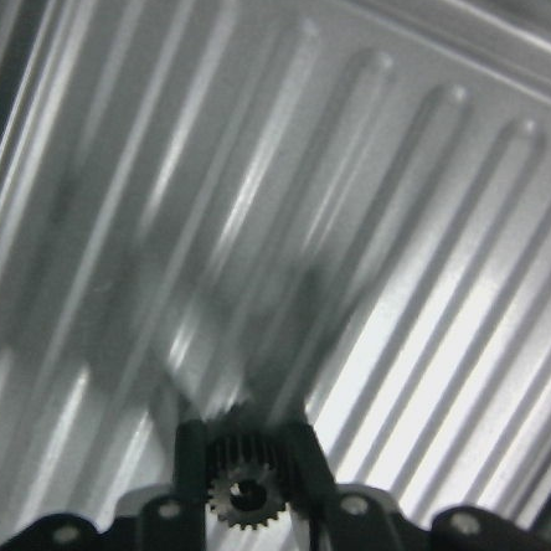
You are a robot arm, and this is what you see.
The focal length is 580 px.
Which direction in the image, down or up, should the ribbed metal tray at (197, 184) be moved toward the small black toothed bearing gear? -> down
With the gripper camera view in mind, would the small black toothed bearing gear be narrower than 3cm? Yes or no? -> Yes
